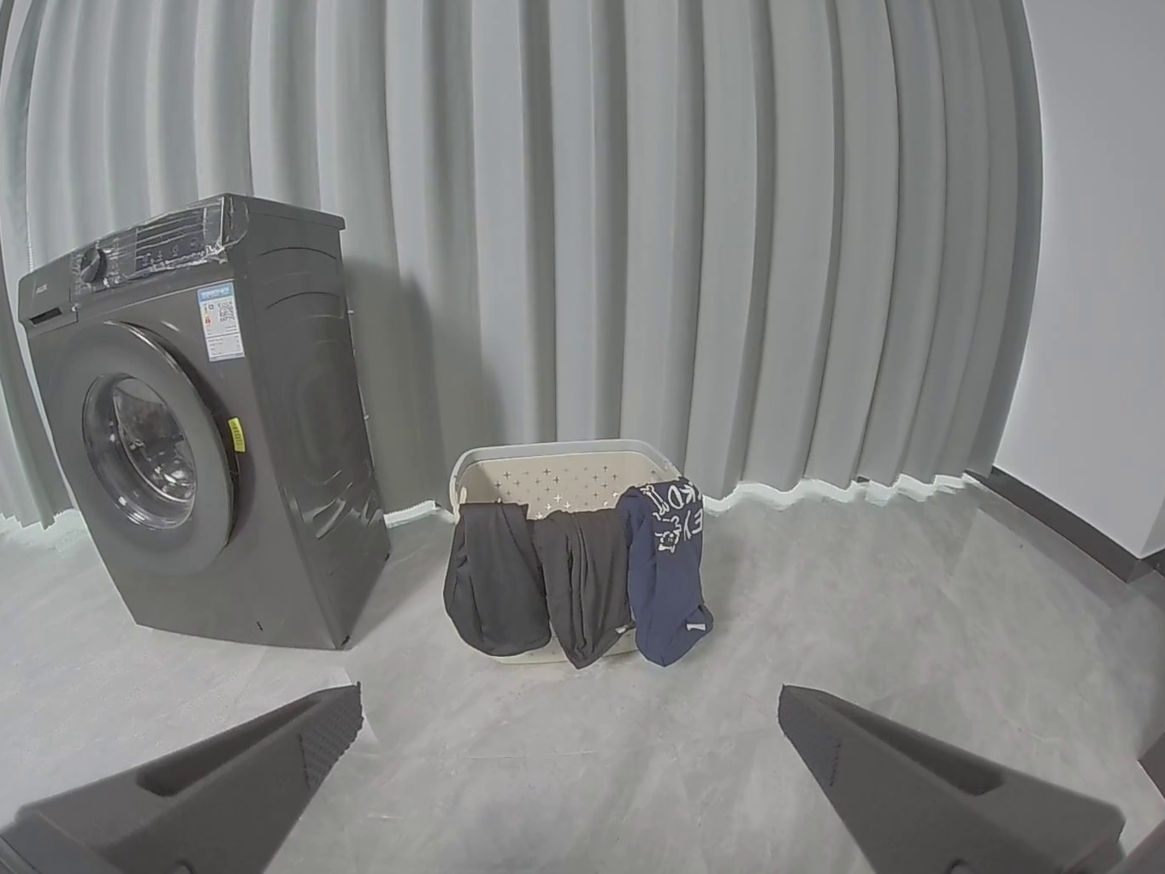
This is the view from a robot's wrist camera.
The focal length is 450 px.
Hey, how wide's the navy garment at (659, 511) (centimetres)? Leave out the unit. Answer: 11.2
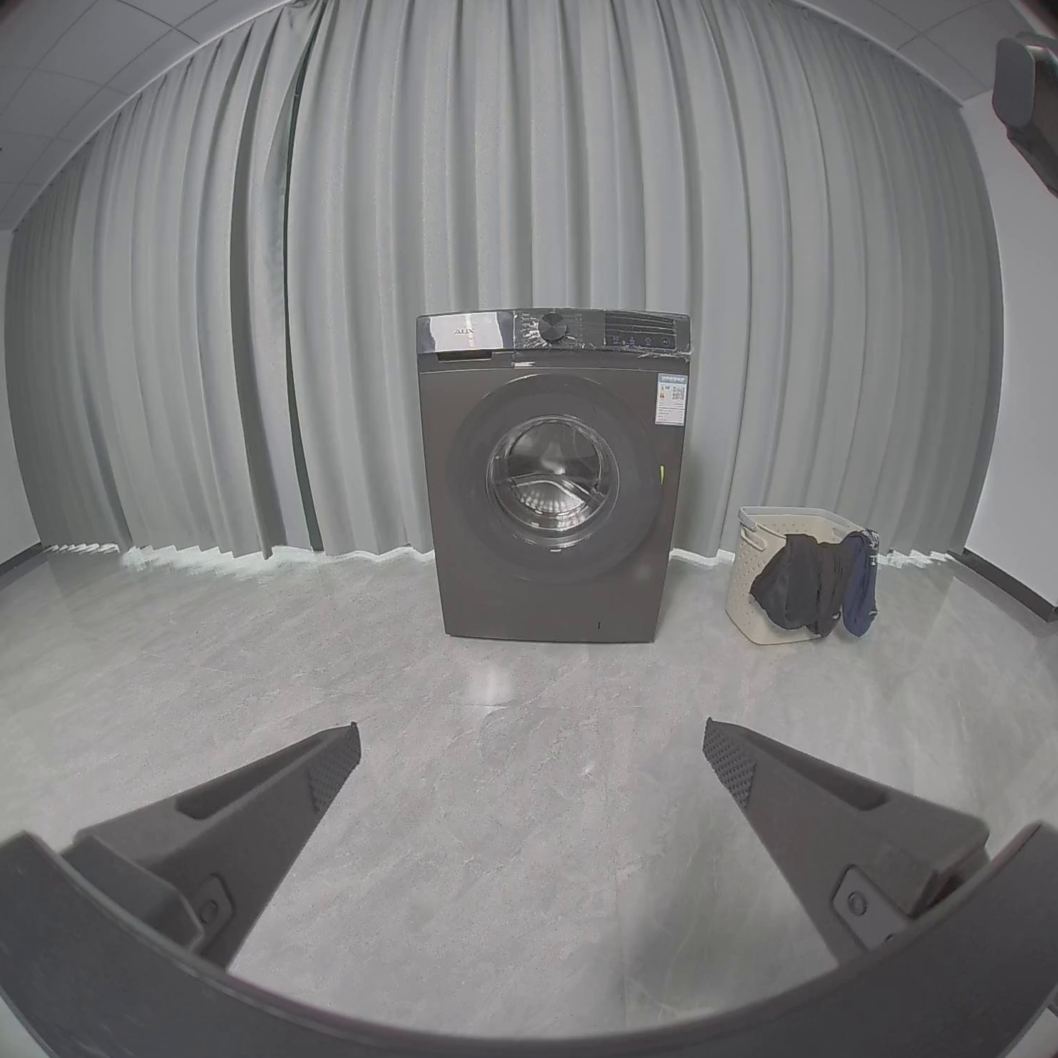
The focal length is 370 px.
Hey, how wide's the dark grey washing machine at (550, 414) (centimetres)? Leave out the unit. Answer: 58.2
